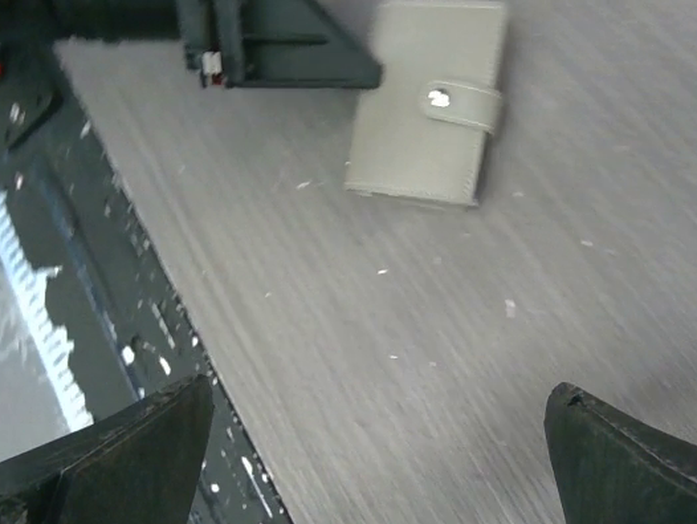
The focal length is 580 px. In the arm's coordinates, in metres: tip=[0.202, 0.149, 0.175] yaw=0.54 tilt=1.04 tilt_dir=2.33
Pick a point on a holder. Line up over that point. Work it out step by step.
Holder: at (428, 106)
Going straight down, the gripper lands at: (486, 396)
Error right in the picture ≈ -0.022 m
Error up in the picture ≈ 0.153 m
Picture right, in the arm's axes = (cos(yaw), sin(yaw)) = (cos(0.54), sin(0.54)) = (0.858, 0.514)
Picture up, in the arm's axes = (-sin(yaw), cos(yaw)) = (-0.514, 0.858)
Move = error right × picture right + error up × picture up = -0.022 × (0.858, 0.514) + 0.153 × (-0.514, 0.858) = (-0.098, 0.120) m
New position = tip + move = (0.202, 0.149) + (-0.098, 0.120) = (0.104, 0.269) m
Distance to move = √((-0.098)² + 0.120²) = 0.155 m
Already lined up (within 0.02 m)? 0.155 ≥ 0.02, so no
